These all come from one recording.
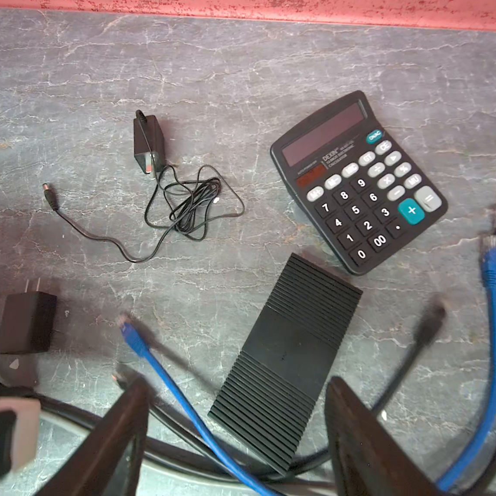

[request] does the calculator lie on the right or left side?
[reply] Right.
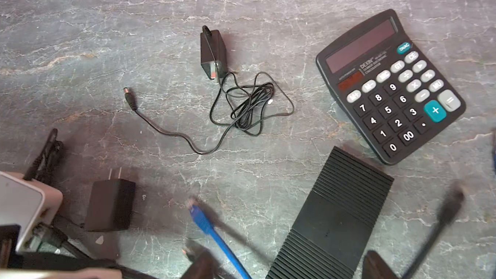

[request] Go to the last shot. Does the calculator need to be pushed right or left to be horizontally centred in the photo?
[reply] Left.
